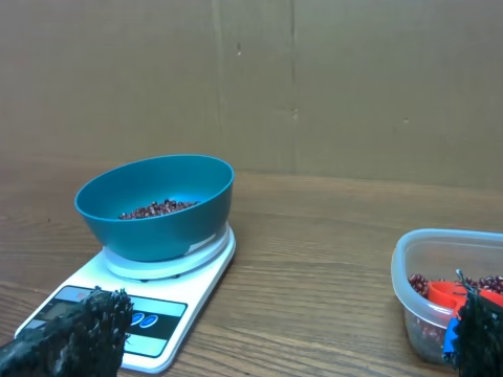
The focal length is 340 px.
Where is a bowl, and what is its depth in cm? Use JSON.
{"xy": [181, 177], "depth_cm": 45.6}
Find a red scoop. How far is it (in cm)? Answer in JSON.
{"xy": [447, 293], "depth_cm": 27.7}
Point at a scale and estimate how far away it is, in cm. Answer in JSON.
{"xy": [168, 286], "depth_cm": 34.1}
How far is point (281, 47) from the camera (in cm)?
56.8
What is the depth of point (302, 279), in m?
0.38
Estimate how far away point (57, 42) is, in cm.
66.9
